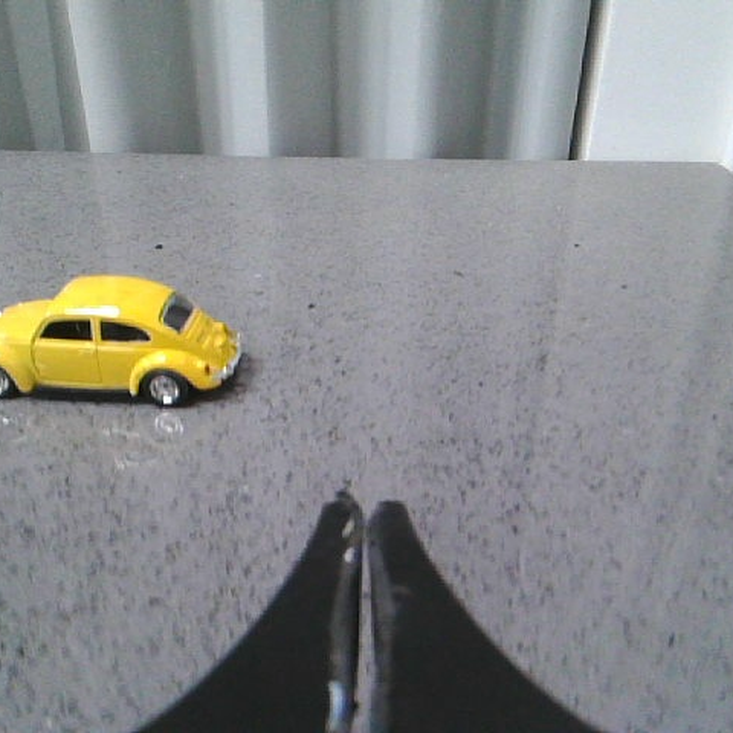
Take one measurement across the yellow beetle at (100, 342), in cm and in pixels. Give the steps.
Physical span ≈ 4.6 cm
Opposite edges: (99, 388), (104, 275)
Span in the image = √((104 − 99)² + (388 − 275)²) = 113 px
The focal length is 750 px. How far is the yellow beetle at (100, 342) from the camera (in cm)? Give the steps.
Distance = focal length × physical span ÷ span in the image = 750 × 4.6 ÷ 113 = 30.5 cm
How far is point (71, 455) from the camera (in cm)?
27.1
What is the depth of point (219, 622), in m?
0.21
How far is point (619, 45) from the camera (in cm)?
58.6
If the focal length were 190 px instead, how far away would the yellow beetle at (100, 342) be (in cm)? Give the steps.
Distance = focal length × physical span ÷ span in the image = 190 × 4.6 ÷ 113 = 7.7 cm
